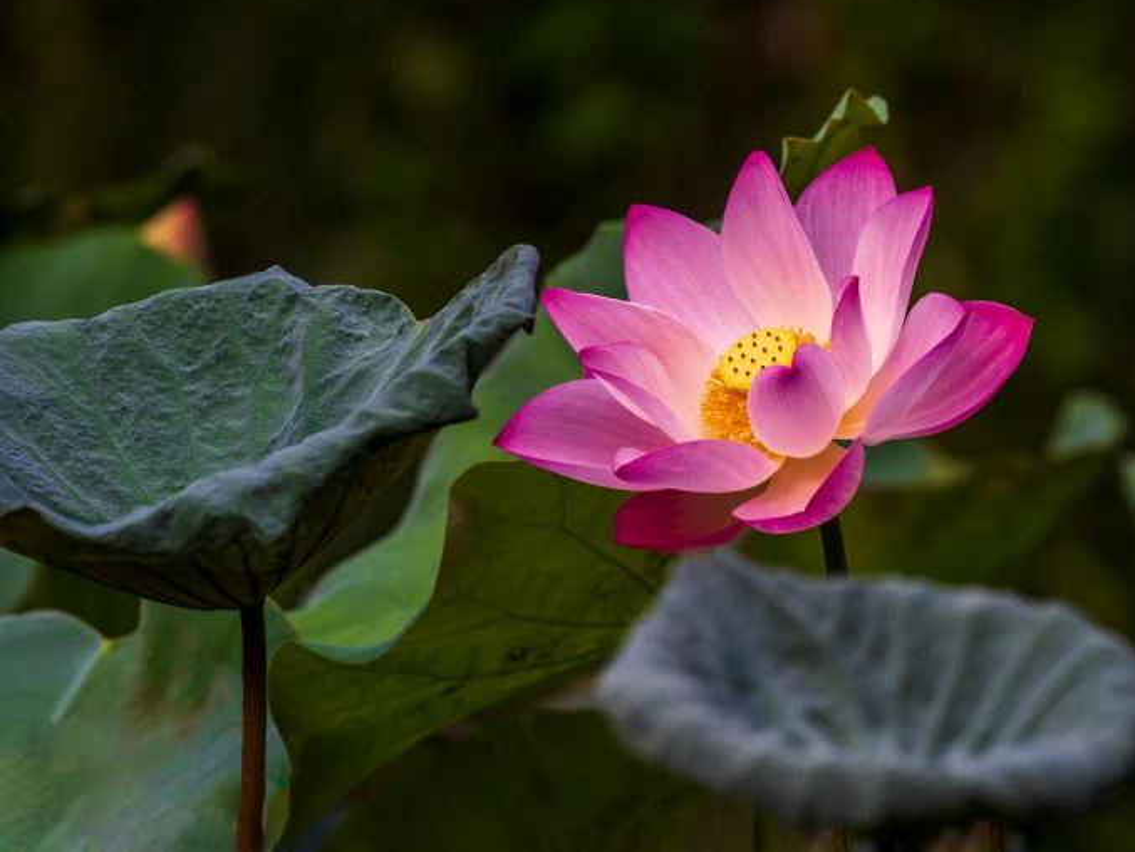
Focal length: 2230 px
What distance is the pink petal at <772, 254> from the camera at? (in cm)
The depth is 83.3 centimetres.

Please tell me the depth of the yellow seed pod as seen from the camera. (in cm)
84.0 centimetres from the camera.

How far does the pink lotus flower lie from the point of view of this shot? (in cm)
Its depth is about 83.6 centimetres.

